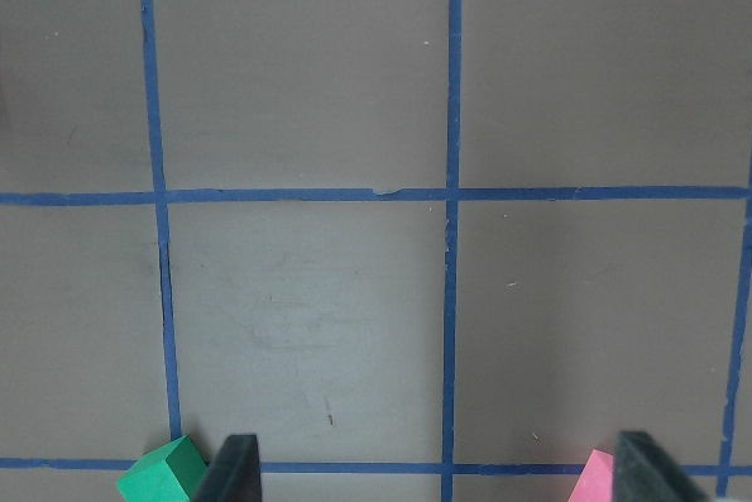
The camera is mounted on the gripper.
Along the camera's viewing axis, the green cube is 47.5 centimeters out.
Relative to the end effector, the green cube falls on the left.
Seen from the wrist camera, the green cube sits off the gripper axis vertically, at 16.3 centimeters down.
